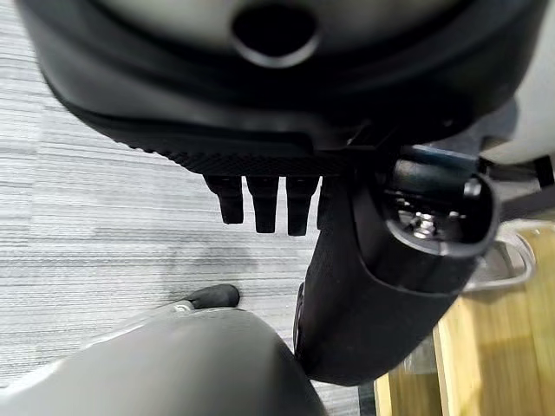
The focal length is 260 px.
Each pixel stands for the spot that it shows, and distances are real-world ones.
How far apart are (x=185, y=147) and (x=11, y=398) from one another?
0.115 metres

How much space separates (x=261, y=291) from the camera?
583 millimetres

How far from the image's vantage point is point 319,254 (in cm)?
7.1

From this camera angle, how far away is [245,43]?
44 mm

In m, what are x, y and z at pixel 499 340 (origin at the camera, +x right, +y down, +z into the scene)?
(0.343, 0.203, 0.432)

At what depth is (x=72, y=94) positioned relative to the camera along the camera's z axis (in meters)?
0.053

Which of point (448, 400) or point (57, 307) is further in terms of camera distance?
point (57, 307)

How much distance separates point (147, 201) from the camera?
21.66 inches

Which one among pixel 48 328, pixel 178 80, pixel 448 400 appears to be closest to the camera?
pixel 178 80

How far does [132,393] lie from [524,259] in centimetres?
52.8

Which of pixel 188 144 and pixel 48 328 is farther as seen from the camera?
pixel 48 328

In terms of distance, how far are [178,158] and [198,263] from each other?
514 mm

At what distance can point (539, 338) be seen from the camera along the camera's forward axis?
44.6cm

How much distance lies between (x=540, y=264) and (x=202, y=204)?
0.663 metres

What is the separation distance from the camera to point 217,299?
0.519 metres

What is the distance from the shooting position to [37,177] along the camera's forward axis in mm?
501

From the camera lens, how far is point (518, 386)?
423 mm

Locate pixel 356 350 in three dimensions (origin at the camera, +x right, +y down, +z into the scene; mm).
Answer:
(17, 34, 67)

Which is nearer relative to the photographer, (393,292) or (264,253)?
(393,292)

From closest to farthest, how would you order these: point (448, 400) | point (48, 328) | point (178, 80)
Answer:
point (178, 80) < point (448, 400) < point (48, 328)

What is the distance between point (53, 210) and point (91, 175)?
9.3cm

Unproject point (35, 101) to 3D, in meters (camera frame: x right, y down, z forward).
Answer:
(-0.516, -0.233, 0.523)

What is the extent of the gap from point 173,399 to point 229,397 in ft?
0.051
